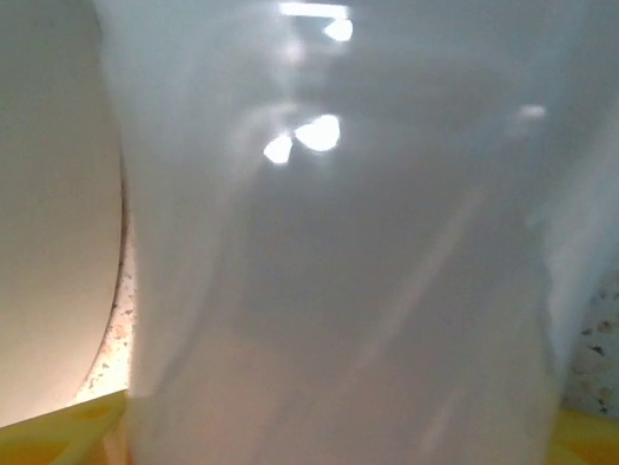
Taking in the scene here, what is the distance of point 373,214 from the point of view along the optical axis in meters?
0.089

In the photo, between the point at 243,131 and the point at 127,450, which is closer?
the point at 127,450

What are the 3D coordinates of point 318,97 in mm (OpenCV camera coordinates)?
(2, -27, 92)

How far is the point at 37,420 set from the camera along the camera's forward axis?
0.075 metres

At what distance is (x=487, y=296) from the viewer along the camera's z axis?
0.266 ft

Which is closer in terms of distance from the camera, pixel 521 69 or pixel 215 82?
pixel 521 69

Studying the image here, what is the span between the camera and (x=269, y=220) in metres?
0.100

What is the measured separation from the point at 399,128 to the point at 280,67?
30mm

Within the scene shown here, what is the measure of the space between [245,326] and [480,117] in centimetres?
6.2

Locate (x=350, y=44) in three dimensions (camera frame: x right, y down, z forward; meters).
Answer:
(0.008, -0.036, 0.088)

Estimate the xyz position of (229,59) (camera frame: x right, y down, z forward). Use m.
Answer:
(-0.018, -0.039, 0.104)

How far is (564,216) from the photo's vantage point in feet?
0.248

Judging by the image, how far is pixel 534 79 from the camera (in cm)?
7.6

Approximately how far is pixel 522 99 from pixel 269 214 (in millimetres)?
53

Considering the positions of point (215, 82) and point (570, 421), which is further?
point (215, 82)

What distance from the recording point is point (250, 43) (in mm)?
101

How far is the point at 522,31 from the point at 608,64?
0.014 m

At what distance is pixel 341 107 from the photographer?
9.0cm

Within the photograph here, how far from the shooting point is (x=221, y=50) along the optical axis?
10.5cm

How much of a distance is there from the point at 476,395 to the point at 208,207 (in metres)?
0.071
